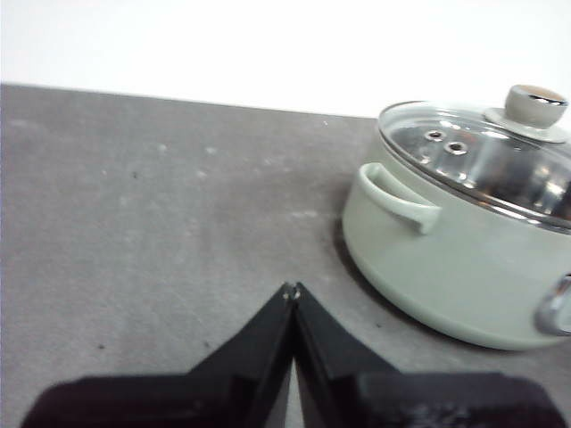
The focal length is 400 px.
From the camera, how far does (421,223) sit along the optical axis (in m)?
0.29

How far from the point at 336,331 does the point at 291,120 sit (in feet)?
2.12

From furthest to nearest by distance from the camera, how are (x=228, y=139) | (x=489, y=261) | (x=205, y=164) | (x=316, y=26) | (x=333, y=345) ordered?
(x=316, y=26), (x=228, y=139), (x=205, y=164), (x=489, y=261), (x=333, y=345)

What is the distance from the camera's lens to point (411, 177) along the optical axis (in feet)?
1.00

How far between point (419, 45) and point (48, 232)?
2.232ft

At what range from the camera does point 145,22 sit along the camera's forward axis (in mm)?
632

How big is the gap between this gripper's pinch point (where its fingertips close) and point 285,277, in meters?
0.25

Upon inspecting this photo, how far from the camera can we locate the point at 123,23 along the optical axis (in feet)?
2.05

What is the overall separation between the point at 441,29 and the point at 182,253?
641mm

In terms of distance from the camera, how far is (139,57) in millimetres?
659

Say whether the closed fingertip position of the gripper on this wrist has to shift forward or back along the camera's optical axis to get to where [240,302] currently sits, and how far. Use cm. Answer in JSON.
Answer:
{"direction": "forward", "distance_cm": 20.8}

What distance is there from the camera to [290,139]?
643 mm

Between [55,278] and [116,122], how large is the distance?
320 millimetres

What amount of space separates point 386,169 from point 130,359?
236mm

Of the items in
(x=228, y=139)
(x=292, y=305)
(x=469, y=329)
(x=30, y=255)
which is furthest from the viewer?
(x=228, y=139)

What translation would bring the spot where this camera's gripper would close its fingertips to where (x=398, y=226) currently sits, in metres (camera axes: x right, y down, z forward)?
(0.083, -0.017, 0.183)

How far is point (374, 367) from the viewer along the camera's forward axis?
80mm

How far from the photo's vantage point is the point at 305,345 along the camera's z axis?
0.10 m

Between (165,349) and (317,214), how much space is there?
0.791ft

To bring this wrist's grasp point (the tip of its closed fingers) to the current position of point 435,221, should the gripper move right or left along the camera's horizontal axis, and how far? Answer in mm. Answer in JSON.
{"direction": "right", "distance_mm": 104}

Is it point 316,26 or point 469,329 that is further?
point 316,26

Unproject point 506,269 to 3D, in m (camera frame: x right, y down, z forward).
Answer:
(0.149, 0.038, 0.283)

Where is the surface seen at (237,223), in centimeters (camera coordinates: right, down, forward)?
(-5.8, 0.9, 43.3)

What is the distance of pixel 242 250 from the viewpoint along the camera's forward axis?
0.40 m

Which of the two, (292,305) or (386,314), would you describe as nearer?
(292,305)

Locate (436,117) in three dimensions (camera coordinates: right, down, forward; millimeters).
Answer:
(150, -101, 422)

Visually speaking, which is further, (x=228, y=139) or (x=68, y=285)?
(x=228, y=139)
